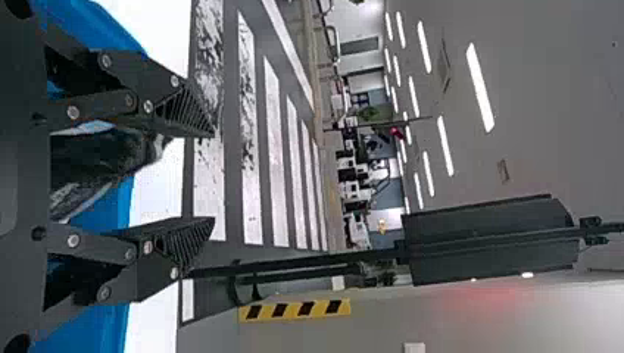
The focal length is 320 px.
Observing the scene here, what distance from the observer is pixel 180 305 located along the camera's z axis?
162.9cm

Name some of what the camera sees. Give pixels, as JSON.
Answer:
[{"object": "black packet", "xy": [96, 158]}]

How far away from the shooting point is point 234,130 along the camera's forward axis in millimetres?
2638

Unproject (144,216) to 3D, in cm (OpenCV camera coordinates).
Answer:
(-21.8, 5.3, 40.4)

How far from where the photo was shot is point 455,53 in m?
5.08

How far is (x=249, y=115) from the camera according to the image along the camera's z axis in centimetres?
301.4

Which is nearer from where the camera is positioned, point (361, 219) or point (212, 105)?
point (212, 105)

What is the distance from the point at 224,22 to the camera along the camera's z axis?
273.1cm

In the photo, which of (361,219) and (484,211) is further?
(361,219)

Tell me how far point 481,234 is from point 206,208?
5.143 ft

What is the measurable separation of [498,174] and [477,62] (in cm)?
153.4

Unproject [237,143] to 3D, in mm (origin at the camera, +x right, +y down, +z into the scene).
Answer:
(-662, -265, 2671)

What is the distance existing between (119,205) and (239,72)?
9.324 ft

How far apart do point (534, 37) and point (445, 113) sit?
306.0cm

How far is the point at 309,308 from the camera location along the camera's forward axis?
2172mm

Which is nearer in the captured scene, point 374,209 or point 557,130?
point 557,130

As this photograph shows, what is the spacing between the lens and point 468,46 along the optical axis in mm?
4518

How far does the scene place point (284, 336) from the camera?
2.15 meters
